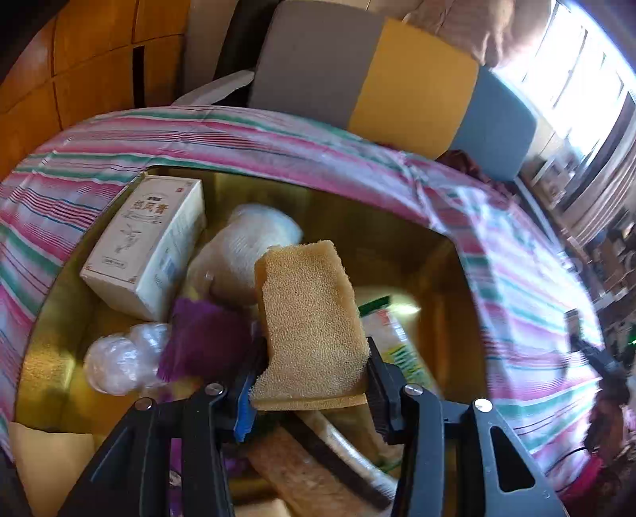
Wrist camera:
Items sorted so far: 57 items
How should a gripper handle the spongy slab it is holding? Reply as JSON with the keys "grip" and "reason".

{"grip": "light and even", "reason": "it looks soft and could be squashed or torn"}

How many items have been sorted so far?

57 items

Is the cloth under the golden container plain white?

No, it's striped.

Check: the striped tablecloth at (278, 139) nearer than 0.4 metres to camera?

yes

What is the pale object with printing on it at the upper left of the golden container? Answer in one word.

Box

